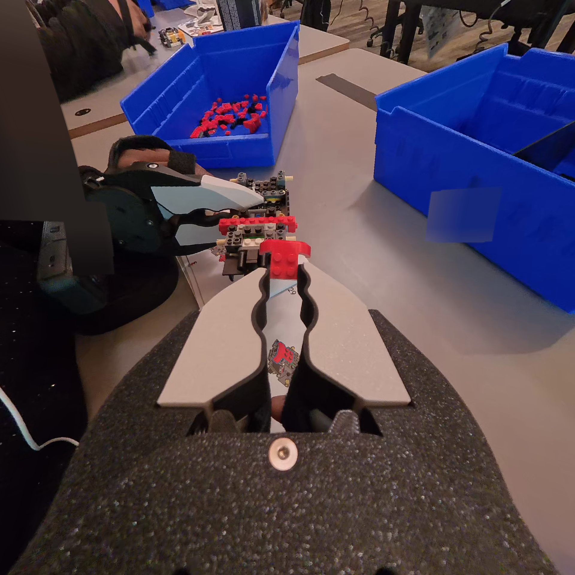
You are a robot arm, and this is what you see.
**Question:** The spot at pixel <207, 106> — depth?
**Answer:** Roughly 50.9 cm from the viewpoint.

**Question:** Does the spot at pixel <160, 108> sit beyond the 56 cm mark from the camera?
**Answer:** no

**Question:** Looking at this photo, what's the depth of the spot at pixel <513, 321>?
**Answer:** Its depth is about 22.7 cm.

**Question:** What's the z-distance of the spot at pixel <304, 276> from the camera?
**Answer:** Somewhere near 11.7 cm.

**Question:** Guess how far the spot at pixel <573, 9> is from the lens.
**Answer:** It's 108.8 cm away.

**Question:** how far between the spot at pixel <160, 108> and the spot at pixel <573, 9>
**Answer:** That's roughly 191.1 cm.

